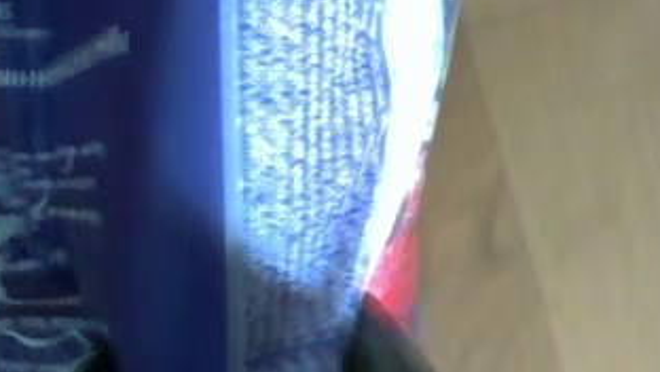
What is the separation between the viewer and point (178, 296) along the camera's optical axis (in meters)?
0.065

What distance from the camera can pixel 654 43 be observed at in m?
0.467

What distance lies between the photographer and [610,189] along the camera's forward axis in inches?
20.55

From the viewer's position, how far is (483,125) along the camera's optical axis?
0.513 m

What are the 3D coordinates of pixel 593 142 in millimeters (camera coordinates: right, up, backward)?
(183, 32, -510)

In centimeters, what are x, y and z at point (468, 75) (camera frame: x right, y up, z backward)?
(9.8, 8.0, -50.4)

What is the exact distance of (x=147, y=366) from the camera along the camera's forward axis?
72 millimetres

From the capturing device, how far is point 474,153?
1.600 feet

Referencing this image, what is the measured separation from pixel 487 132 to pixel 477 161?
40 millimetres

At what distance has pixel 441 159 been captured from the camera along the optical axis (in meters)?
0.440

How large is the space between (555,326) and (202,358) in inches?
21.95

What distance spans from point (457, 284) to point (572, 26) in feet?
0.629

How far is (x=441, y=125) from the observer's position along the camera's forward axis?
0.448 metres

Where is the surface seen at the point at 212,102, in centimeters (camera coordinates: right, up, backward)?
(-1.1, 0.8, -6.3)

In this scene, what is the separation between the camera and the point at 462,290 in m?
0.436

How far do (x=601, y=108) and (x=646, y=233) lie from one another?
0.327 feet
